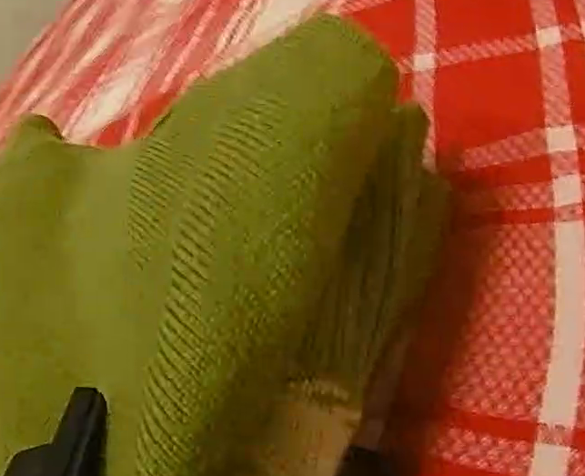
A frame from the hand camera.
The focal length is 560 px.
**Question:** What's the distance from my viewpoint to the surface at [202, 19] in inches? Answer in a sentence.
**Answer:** Looking through the camera, the surface at [202, 19] is about 13.9 inches away.

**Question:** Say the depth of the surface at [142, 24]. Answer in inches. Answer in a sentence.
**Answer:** From the viewpoint of this photo, the surface at [142, 24] is 18.3 inches away.

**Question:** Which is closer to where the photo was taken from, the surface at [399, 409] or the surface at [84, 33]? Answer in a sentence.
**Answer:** The surface at [399, 409] and the surface at [84, 33] differ in depth, and the closer of them is the surface at [399, 409].

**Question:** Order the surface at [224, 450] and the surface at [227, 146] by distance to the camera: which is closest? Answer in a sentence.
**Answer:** Of the surface at [224, 450] and the surface at [227, 146], the lower depth value goes to the surface at [224, 450].

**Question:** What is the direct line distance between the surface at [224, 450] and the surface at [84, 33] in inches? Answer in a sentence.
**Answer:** The straight-line distance between the surface at [224, 450] and the surface at [84, 33] is 27.2 inches.

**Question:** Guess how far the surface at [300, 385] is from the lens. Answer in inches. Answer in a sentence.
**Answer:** The camera is separated from the surface at [300, 385] by 4.0 inches.

